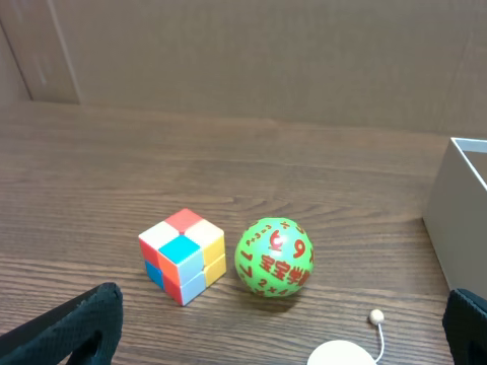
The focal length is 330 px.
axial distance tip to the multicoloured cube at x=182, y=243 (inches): 5.6
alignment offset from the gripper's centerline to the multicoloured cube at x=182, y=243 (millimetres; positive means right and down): -82, 85
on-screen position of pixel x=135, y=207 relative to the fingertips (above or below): above
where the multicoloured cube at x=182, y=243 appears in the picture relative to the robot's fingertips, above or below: above
